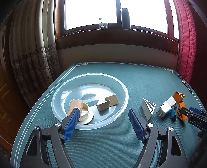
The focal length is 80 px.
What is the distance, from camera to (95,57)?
22.00 inches

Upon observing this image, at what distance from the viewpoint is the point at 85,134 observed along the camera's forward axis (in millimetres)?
151

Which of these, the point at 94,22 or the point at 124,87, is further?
the point at 94,22

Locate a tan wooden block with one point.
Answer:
(76, 106)

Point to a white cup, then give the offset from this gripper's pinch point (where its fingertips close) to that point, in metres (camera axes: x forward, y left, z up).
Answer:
[86,114], offset (0.036, 0.038, -0.024)

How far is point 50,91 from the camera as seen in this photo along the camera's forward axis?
27.7cm

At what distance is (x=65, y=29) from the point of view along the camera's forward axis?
0.527 m

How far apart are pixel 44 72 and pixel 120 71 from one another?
60.8 centimetres

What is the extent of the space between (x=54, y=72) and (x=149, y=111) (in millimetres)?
747

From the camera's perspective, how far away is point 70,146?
4.86 inches

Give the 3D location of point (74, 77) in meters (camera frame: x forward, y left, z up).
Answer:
(0.288, 0.109, 0.039)

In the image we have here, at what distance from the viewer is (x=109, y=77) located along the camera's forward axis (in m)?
0.281

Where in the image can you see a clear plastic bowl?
[89, 127]

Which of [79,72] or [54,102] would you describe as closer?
[54,102]

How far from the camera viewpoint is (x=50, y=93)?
0.265 metres

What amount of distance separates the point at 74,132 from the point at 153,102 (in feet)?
0.793

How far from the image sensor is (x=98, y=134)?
154 mm

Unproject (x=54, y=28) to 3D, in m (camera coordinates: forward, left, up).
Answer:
(0.438, 0.420, 0.503)

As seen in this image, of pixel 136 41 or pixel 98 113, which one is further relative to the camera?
pixel 136 41

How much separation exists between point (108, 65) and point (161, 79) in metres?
0.304
